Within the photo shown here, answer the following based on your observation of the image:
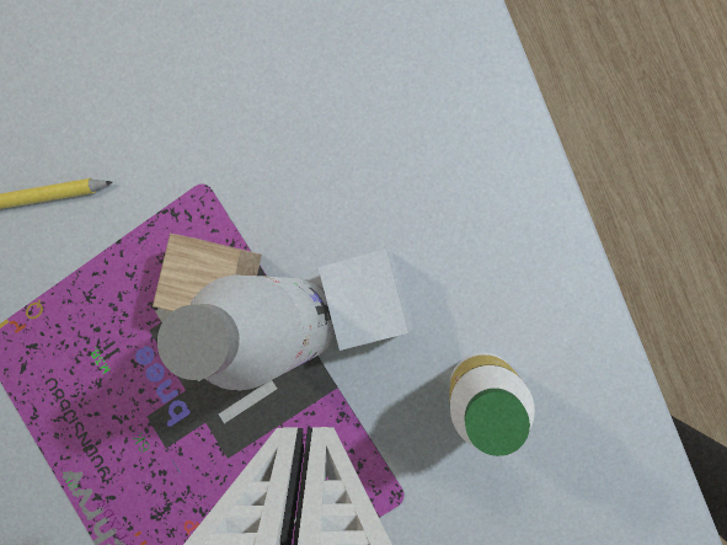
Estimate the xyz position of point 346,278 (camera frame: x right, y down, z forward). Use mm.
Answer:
(-10, 4, 380)

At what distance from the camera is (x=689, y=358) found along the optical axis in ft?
3.500

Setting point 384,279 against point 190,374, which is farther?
point 384,279

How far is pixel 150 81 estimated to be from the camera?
450 mm

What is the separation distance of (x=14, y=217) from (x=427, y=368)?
12.47 inches

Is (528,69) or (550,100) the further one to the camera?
(550,100)

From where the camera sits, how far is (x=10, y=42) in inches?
18.30

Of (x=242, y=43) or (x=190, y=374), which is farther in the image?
(x=242, y=43)

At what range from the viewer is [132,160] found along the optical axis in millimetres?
450

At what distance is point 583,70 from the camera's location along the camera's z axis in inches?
43.31

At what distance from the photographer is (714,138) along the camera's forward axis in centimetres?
107.0

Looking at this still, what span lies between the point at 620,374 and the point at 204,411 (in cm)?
27.7

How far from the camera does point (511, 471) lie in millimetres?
411

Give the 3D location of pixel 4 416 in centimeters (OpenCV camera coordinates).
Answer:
(-26.1, 10.5, 45.9)

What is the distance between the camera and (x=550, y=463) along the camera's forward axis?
0.408m

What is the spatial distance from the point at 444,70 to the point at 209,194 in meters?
0.180

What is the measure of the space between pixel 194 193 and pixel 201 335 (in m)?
0.212
